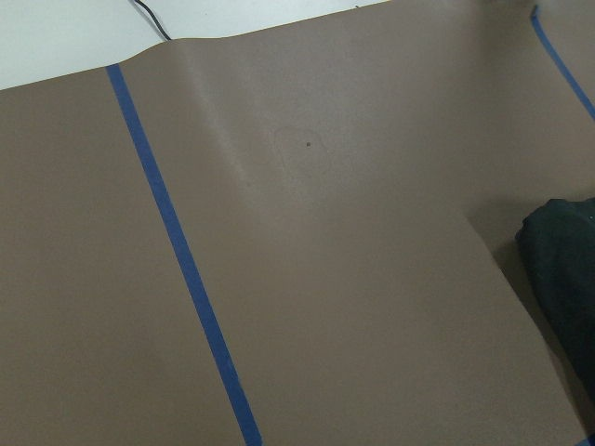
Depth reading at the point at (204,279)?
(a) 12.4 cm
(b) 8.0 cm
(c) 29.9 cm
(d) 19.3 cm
c
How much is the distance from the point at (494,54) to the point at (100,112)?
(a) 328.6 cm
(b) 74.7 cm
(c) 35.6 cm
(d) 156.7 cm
c
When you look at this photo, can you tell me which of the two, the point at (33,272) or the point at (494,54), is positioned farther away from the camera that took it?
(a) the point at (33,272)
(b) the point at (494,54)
b
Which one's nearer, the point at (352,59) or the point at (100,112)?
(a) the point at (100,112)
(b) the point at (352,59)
a
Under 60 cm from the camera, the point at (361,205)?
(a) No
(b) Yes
b
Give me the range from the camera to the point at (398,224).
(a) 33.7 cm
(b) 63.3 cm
a
